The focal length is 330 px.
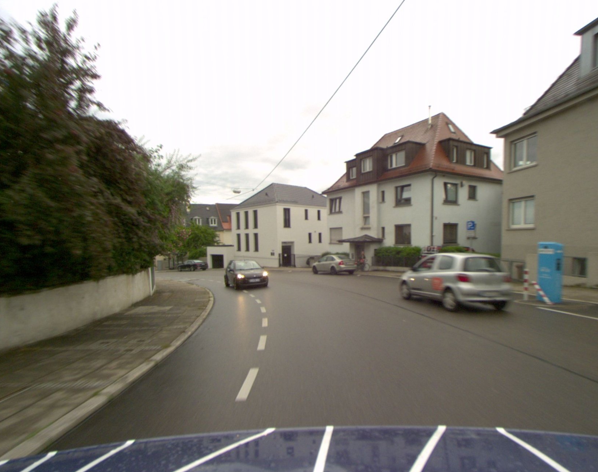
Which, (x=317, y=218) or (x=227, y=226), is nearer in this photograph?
(x=317, y=218)

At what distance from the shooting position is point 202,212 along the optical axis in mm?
64361

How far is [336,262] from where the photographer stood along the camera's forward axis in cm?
2442

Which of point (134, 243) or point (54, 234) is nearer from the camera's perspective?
point (54, 234)

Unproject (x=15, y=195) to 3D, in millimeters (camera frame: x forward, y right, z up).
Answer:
(5024, -3841, 530)

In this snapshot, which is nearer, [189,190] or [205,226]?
[189,190]

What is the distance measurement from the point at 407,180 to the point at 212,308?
61.2 feet

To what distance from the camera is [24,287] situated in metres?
6.38

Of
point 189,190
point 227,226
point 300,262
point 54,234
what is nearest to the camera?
point 54,234

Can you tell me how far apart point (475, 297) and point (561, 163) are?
11.2 metres

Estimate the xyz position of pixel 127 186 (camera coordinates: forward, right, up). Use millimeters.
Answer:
(7507, -3552, 1020)

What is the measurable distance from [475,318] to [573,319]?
2653 millimetres

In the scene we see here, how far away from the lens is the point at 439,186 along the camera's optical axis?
23.1m

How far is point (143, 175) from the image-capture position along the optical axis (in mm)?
8245

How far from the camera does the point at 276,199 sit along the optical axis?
4018cm

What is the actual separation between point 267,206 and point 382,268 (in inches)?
759

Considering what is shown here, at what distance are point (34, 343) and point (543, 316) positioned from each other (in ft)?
39.9

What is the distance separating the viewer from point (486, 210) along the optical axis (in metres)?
25.9

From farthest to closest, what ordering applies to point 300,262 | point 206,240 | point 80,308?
point 206,240 → point 300,262 → point 80,308

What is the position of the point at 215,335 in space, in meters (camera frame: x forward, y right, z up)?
(7.63, -1.86, -2.27)

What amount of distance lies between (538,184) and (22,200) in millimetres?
18181

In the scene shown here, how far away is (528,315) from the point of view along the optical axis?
697 cm

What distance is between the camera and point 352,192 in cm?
3093
